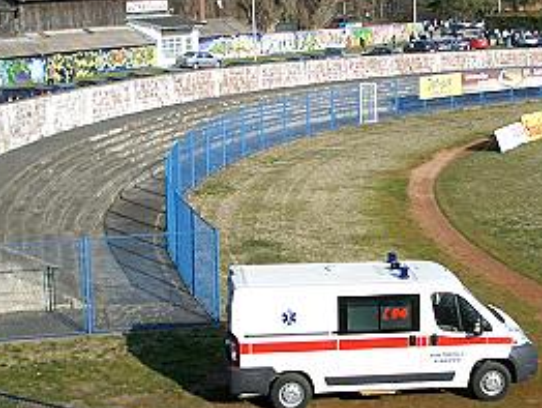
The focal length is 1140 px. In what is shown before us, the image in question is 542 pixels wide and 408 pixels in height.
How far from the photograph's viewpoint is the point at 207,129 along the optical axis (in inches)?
1722

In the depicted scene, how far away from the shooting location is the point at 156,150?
46.4 metres

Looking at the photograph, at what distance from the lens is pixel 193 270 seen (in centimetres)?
2476

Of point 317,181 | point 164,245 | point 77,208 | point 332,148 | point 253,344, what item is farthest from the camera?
point 332,148

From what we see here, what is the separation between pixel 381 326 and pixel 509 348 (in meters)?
2.17

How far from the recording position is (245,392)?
1790 centimetres

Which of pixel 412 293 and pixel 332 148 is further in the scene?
pixel 332 148

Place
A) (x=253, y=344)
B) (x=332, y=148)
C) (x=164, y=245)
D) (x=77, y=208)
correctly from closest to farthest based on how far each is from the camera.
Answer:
(x=253, y=344), (x=164, y=245), (x=77, y=208), (x=332, y=148)

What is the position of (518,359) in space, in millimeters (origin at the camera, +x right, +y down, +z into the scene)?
(4037, 2533, 18581)

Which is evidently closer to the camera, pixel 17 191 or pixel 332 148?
pixel 17 191

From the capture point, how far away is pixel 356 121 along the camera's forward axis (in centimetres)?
5936

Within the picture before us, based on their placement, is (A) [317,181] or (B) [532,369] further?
(A) [317,181]

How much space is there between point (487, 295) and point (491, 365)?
7.44 meters

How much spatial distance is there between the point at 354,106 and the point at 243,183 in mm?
20451

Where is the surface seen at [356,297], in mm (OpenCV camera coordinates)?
(1362, 1471, 18107)

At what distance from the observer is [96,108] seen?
2031 inches

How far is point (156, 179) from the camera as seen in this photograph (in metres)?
40.4

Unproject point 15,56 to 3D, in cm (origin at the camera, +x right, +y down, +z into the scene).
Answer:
(-1611, -930, 7293)

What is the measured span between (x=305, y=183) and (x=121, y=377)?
874 inches

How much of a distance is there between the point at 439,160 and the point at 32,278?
86.2 feet

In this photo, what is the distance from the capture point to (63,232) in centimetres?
3015

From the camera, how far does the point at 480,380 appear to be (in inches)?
724

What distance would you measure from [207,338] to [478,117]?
41.4 metres
